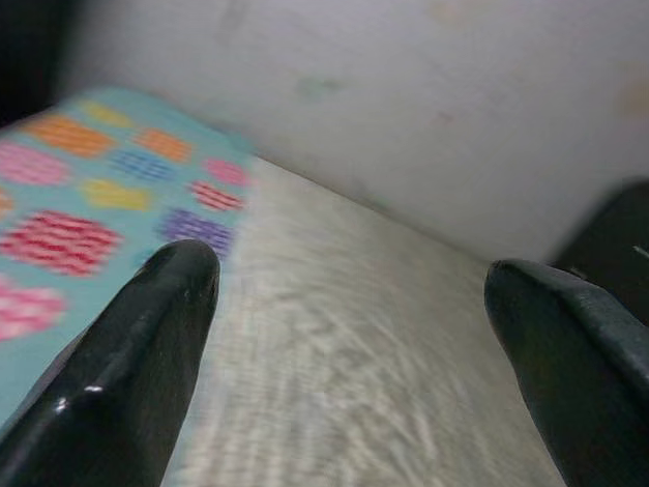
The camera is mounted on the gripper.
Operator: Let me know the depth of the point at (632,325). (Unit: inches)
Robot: 2.6
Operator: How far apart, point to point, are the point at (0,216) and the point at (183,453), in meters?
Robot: 0.421
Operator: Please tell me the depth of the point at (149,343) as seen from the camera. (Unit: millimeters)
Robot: 64
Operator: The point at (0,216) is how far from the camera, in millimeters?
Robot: 583
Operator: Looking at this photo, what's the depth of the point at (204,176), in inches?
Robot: 38.6
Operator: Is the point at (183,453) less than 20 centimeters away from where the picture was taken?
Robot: no
